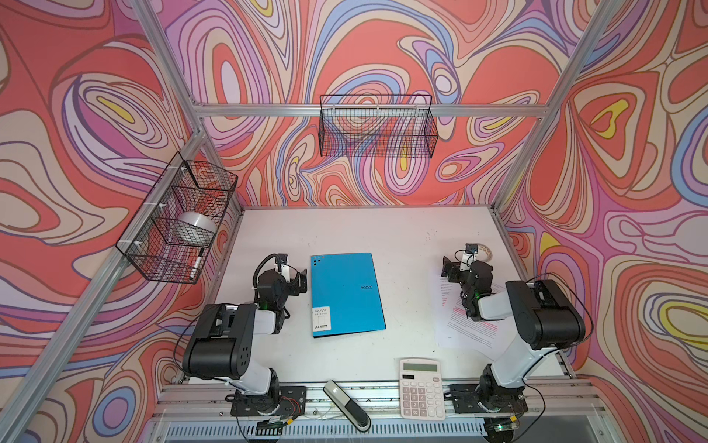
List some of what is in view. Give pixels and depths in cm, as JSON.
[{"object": "white desk calculator", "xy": [421, 385], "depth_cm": 75.4}, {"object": "grey black stapler", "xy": [330, 388], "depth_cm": 75.3}]
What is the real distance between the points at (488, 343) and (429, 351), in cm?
18.9
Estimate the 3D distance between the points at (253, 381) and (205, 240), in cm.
40.0
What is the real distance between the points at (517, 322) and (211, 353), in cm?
56.9
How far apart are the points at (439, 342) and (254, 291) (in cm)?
58.0
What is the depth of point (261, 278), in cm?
74.6
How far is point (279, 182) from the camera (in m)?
1.179
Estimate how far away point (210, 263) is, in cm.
103.7
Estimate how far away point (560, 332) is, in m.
0.484
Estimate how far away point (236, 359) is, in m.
0.444
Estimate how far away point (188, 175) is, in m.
0.852
